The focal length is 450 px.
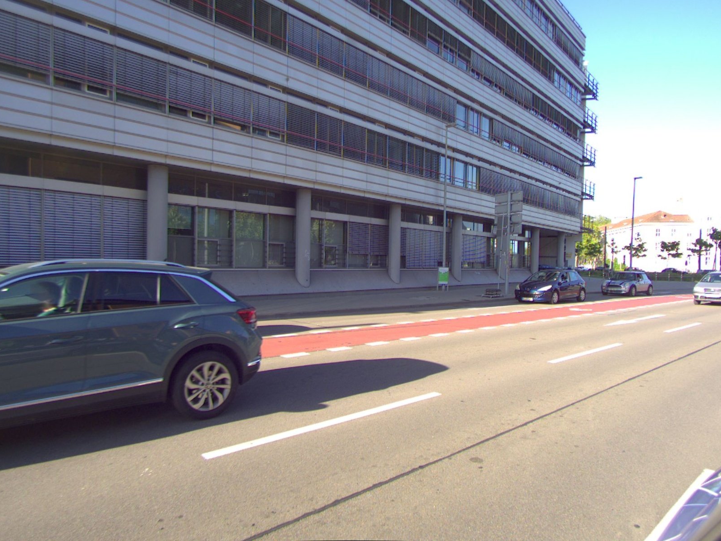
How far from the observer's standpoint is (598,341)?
922 cm

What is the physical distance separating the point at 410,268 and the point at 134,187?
47.4ft

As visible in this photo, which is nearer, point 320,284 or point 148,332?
point 148,332

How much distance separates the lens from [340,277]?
2012 cm

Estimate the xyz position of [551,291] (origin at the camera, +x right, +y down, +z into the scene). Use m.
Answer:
(8.35, 0.85, 19.68)

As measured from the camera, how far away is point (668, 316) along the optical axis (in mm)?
14188

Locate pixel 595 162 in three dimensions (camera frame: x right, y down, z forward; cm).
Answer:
(2355, -1040, 4509)

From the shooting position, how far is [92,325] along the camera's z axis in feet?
12.5

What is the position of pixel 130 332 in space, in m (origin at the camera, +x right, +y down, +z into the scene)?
(-2.07, 0.54, 4.01)

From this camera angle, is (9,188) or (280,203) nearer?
(9,188)

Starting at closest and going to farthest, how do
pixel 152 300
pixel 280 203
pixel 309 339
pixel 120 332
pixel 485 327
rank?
pixel 120 332 < pixel 152 300 < pixel 309 339 < pixel 485 327 < pixel 280 203

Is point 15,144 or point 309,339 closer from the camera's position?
point 309,339

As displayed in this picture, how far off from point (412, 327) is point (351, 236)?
34.3ft

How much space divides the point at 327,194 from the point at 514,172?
54.0 feet

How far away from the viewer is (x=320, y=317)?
13164 millimetres

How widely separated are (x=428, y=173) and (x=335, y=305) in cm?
1100

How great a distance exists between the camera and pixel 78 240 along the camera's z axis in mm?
13064

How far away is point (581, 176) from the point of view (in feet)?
150

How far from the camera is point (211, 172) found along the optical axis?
1570 cm

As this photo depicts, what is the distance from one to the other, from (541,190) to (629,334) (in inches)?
1044

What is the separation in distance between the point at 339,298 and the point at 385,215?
6.83 metres

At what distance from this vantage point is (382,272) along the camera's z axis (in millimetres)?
22461

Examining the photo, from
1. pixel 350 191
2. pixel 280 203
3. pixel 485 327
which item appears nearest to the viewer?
pixel 485 327
